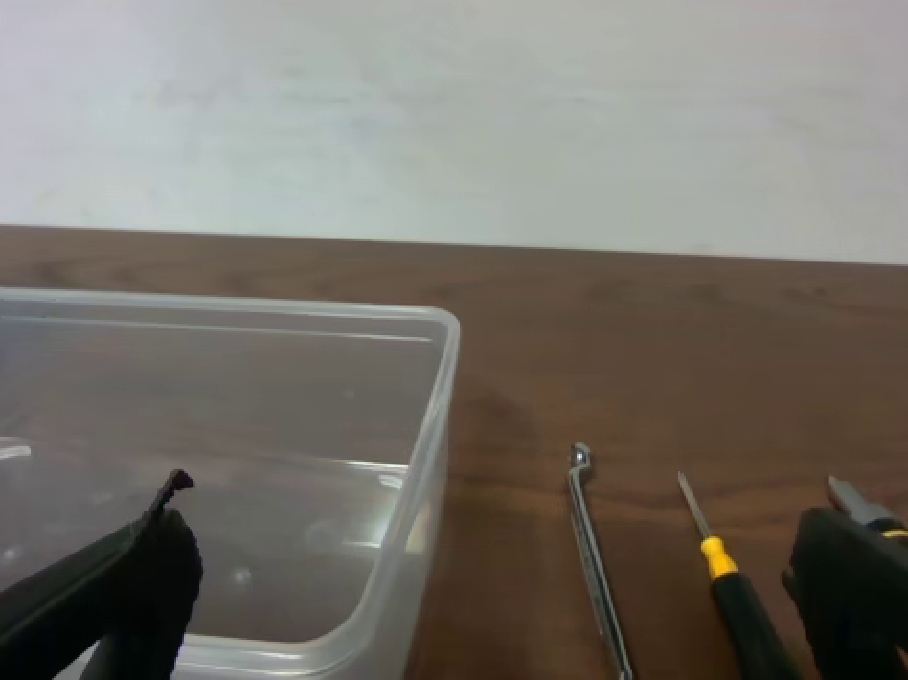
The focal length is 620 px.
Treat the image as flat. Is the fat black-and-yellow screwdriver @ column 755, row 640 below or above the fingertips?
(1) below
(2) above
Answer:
1
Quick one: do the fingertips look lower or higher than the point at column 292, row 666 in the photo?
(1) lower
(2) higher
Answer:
2
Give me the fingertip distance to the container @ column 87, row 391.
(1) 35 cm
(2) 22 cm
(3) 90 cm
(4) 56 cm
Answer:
1
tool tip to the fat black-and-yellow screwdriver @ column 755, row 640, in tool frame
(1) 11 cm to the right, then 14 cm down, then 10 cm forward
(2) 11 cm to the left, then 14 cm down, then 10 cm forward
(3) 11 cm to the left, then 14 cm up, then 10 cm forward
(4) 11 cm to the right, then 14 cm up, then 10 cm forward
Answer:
1
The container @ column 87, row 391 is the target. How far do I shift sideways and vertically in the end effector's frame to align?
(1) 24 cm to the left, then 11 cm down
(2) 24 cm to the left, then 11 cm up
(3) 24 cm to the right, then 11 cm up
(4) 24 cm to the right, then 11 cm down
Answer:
1
